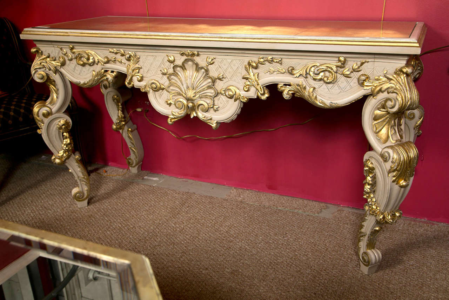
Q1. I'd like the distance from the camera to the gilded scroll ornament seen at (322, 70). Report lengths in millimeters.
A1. The camera is 2467 millimeters from the gilded scroll ornament seen at (322, 70).

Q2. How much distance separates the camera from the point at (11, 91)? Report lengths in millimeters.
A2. Roughly 3749 millimeters.

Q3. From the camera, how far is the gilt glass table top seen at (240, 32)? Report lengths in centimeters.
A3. I'd say 263.2 centimeters.

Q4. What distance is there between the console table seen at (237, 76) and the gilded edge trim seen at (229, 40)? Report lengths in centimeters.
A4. That's roughly 16.4 centimeters.

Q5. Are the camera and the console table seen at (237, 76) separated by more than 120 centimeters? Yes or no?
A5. Yes.

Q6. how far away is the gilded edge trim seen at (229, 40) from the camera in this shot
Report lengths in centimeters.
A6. Looks like 254.7 centimeters.

